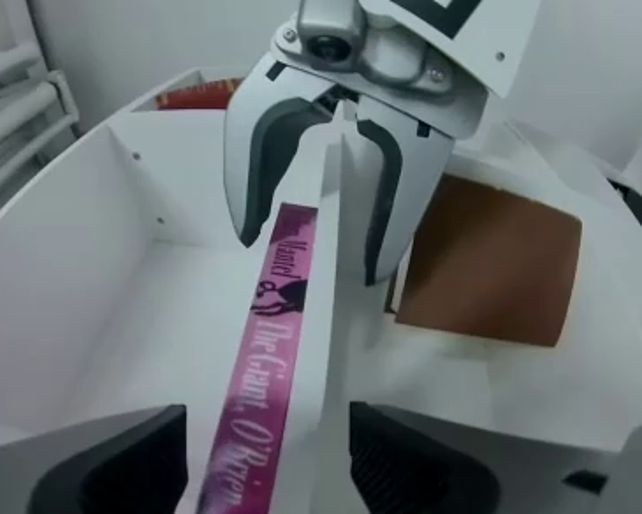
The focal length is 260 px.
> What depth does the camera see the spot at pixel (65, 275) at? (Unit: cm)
24.1 centimetres.
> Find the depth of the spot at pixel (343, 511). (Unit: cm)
23.6 centimetres.
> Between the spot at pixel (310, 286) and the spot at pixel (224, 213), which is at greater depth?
The spot at pixel (224, 213).
